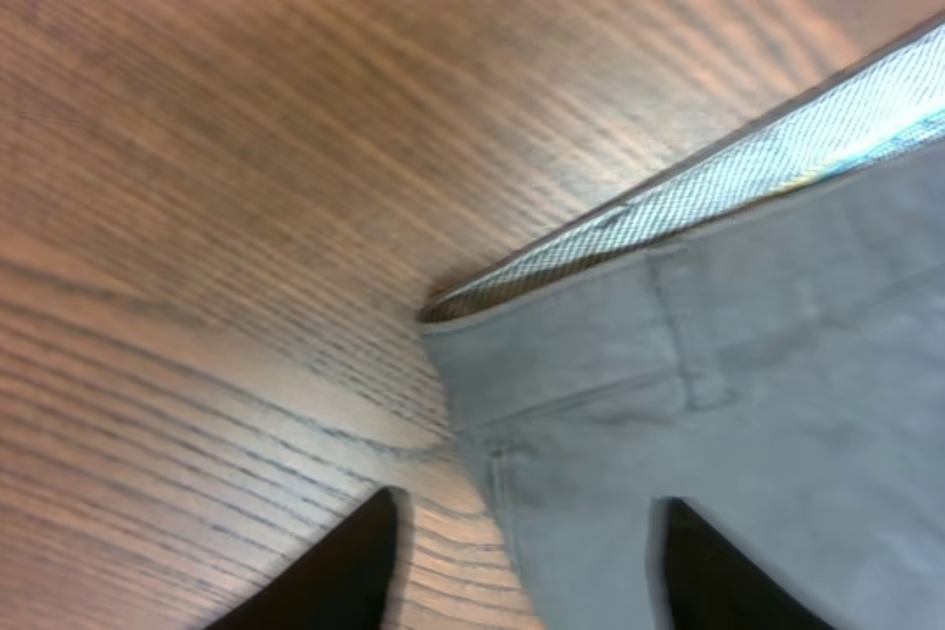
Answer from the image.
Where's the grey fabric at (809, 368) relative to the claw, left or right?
right

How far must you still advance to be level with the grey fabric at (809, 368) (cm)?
around 8.7cm

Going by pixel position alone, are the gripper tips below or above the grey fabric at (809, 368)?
below

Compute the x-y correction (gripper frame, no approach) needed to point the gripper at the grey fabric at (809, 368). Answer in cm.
9.0cm to the right; 2.4cm down

